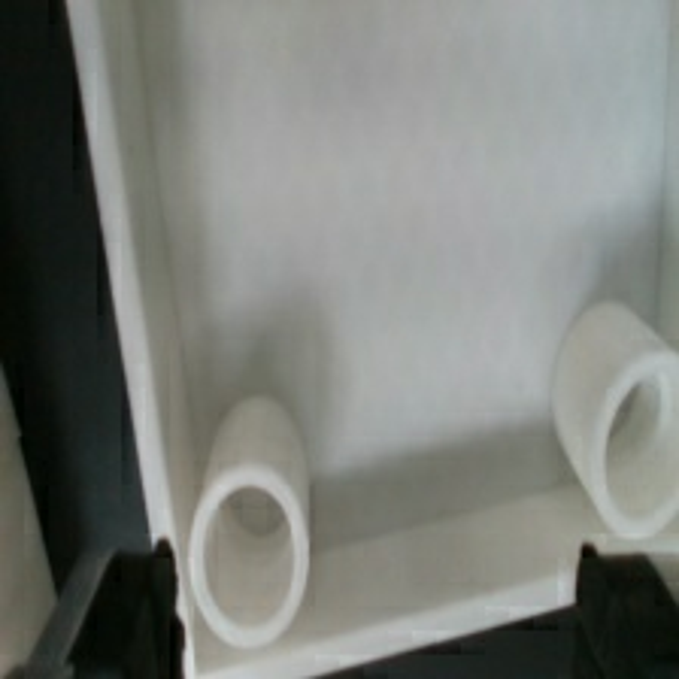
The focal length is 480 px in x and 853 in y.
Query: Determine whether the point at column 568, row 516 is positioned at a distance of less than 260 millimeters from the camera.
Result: yep
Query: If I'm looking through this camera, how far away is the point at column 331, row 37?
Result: The point at column 331, row 37 sits about 136 millimeters away.
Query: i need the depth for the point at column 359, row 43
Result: 137 millimeters.
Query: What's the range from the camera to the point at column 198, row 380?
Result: About 150 millimeters from the camera.
